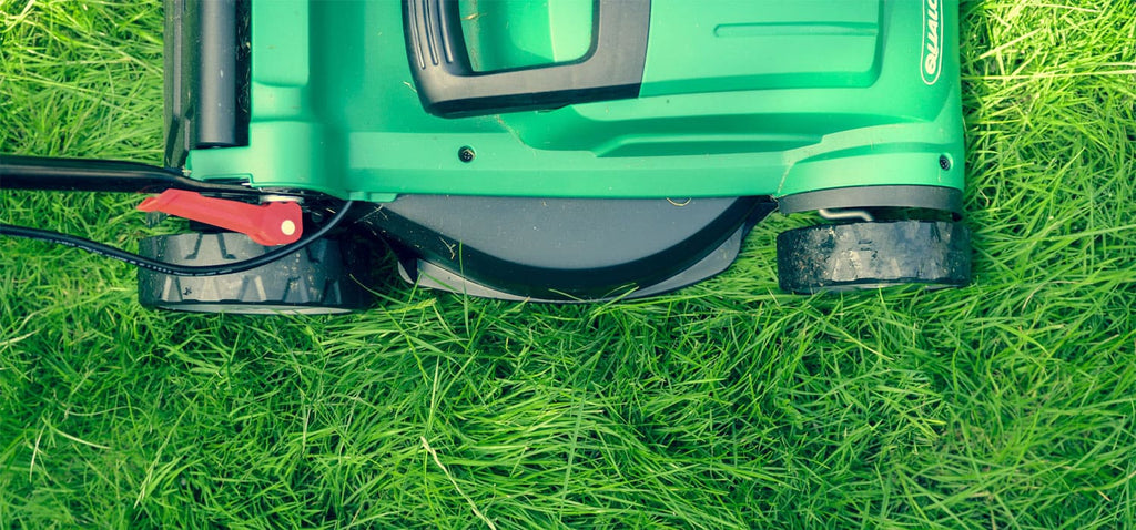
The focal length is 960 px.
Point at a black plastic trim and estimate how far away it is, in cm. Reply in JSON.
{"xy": [565, 240], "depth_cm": 70.2}
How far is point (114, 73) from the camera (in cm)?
83.7
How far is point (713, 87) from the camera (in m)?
0.633
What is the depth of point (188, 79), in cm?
63.7
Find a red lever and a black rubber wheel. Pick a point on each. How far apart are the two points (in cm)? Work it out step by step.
Red lever: at (233, 214), depth ≈ 63.0 cm
Black rubber wheel: at (259, 284), depth ≈ 69.2 cm
Offset in the image plane ≈ 4.7 cm
Depth offset = 69.2 - 63.0 = 6.2 cm
Total distance = √(offset in the image plane² + depth offset²) = √(4.7² + 6.2²) = 7.8 cm
